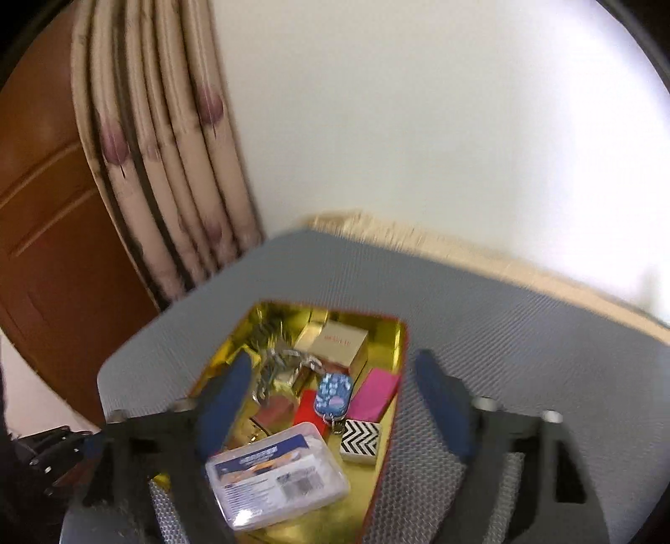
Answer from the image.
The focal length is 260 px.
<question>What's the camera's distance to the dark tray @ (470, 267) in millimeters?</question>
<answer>Not visible.</answer>
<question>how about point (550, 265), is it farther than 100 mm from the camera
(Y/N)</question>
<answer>Y.</answer>
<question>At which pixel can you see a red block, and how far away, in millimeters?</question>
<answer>(307, 411), 215 mm</answer>
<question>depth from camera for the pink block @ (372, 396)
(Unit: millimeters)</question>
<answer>225</answer>
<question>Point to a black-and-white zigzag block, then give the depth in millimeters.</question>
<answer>(359, 441), 174 mm</answer>
